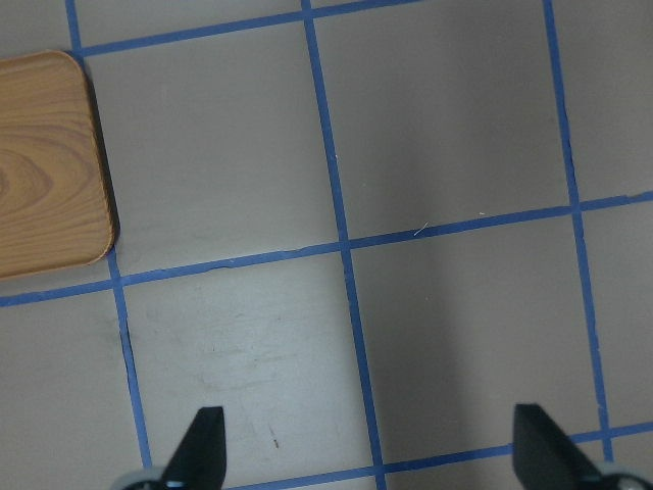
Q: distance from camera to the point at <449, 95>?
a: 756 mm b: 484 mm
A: b
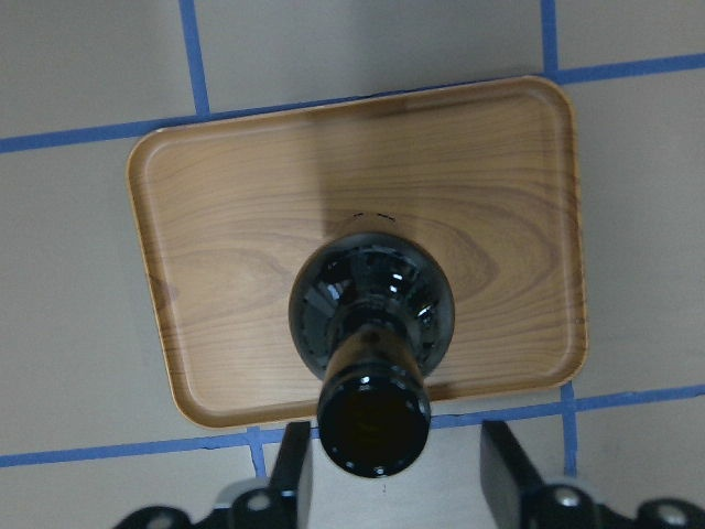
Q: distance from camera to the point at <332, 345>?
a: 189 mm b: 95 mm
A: a
